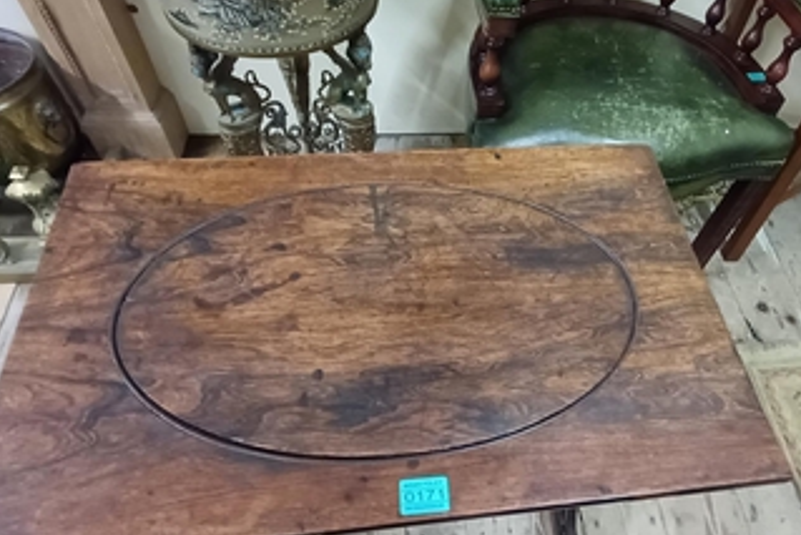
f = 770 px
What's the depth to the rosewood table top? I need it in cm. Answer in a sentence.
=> The depth is 90.6 centimetres.
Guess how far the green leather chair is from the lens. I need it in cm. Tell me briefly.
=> Roughly 133.1 centimetres.
